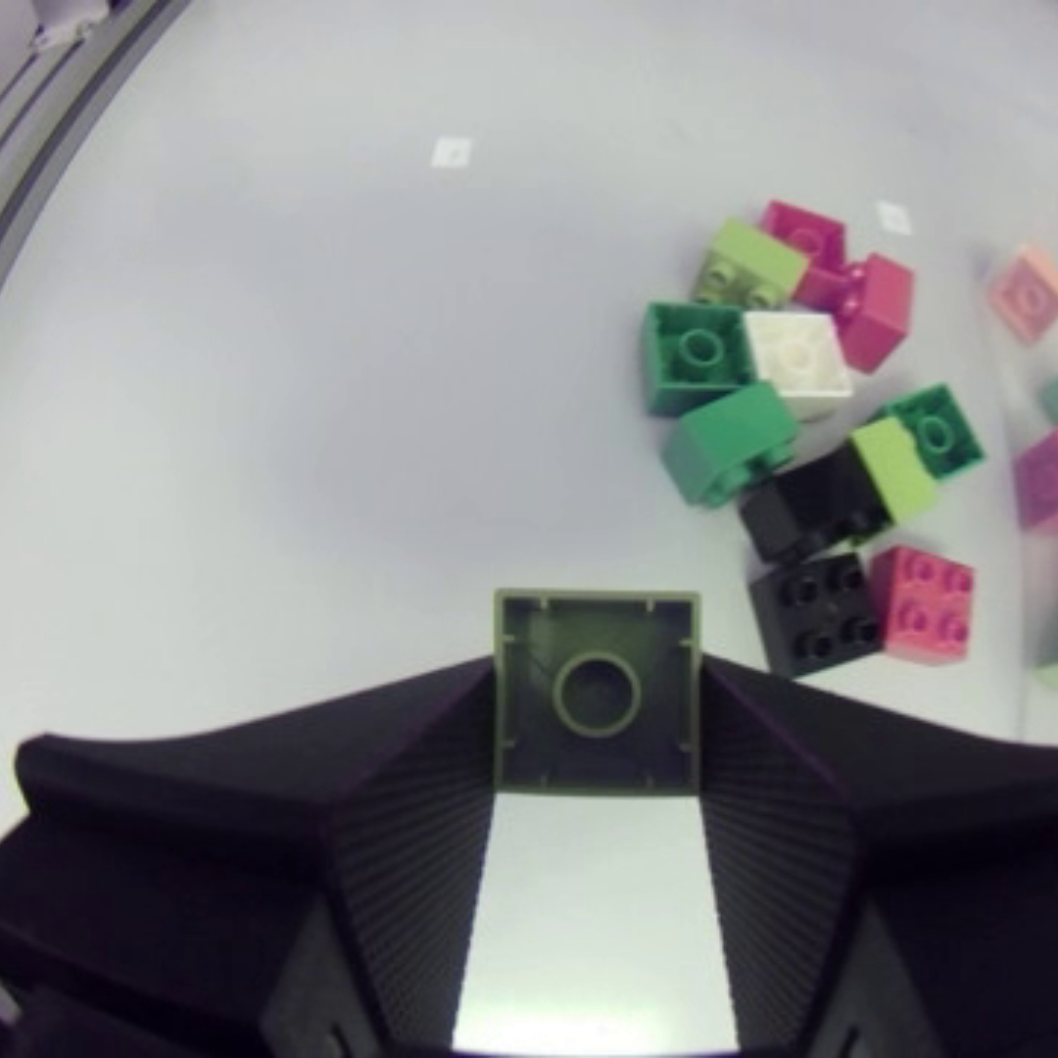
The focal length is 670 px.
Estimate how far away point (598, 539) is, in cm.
20.3
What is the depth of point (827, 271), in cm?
23.1
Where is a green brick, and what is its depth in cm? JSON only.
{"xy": [733, 439], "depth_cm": 18.5}
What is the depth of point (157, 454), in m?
0.193
